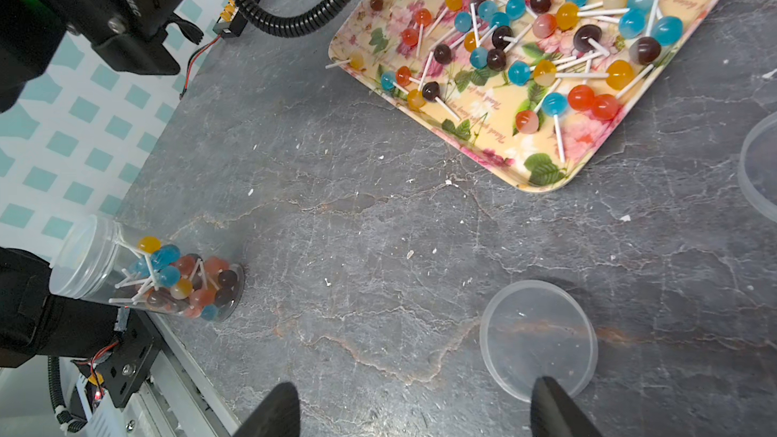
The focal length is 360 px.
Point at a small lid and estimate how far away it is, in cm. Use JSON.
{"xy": [538, 340], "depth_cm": 18.7}
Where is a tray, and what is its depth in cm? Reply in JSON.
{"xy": [532, 181], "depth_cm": 21.9}
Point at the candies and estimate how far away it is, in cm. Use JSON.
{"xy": [544, 6], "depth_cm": 25.4}
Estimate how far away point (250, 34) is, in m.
0.56
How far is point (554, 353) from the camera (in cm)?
18.1
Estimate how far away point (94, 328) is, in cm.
38.0
